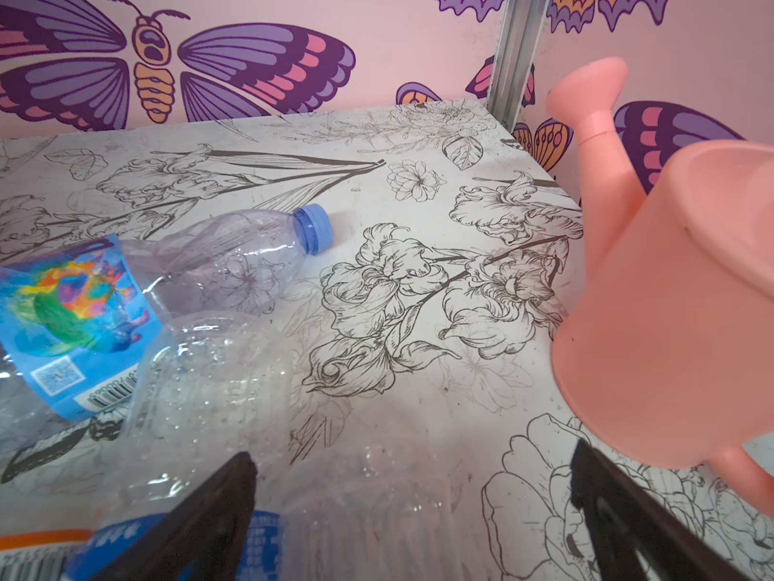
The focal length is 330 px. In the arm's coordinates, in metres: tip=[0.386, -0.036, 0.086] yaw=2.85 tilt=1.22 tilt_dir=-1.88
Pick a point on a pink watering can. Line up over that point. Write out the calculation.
Pink watering can: pixel (712, 301)
Going straight down, the gripper lands at: (411, 524)
Offset right in the image: about 0.096 m
Offset up in the image: about 0.042 m
Image right, in the arm's axes = (cos(yaw), sin(yaw)) = (cos(2.85), sin(2.85)) = (-0.958, 0.287)
Image up, in the arm's axes = (-sin(yaw), cos(yaw)) = (-0.287, -0.958)
Move = offset right * image right + offset up * image up = 0.096 * (-0.958, 0.287) + 0.042 * (-0.287, -0.958) = (-0.104, -0.013) m
Goal = tip + move = (0.386, -0.036) + (-0.104, -0.013) = (0.282, -0.049) m
Length of the move = sqrt((-0.104)^2 + (-0.013)^2) = 0.105 m
Lined up to begin with (within 0.02 m)? 0.105 >= 0.02, so no
